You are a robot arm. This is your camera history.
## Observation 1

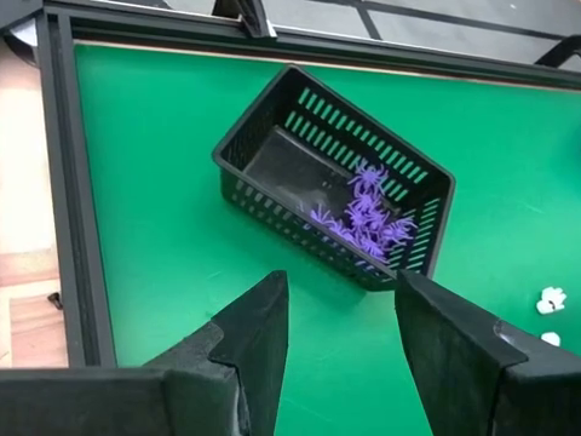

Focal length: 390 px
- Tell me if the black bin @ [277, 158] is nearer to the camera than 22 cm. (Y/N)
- N
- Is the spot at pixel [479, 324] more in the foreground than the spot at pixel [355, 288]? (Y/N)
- Y
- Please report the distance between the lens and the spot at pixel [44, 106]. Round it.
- 23 cm
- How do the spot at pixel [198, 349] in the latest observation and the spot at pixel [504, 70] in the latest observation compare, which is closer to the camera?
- the spot at pixel [198, 349] in the latest observation
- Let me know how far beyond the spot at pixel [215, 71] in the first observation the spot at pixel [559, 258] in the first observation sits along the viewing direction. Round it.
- 8 cm
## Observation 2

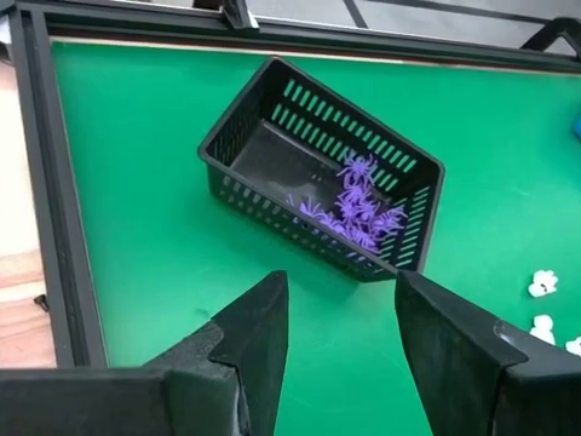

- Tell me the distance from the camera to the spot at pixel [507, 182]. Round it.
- 41 cm
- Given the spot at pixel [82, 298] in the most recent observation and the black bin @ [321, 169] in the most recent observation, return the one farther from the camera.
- the black bin @ [321, 169] in the most recent observation
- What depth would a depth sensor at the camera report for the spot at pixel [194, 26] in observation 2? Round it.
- 31 cm
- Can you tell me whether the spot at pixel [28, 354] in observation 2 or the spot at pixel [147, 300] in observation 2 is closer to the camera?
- the spot at pixel [28, 354] in observation 2
